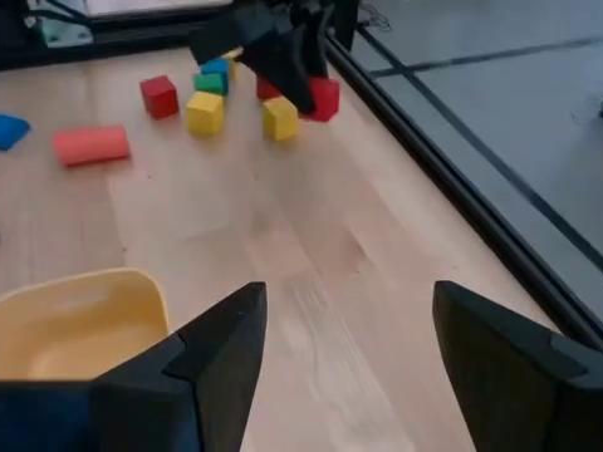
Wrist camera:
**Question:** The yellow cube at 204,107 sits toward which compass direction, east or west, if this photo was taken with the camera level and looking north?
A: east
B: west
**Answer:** B

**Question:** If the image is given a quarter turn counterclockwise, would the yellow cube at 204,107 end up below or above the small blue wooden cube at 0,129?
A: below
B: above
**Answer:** B

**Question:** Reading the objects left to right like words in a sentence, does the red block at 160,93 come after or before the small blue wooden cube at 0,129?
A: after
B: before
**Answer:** A

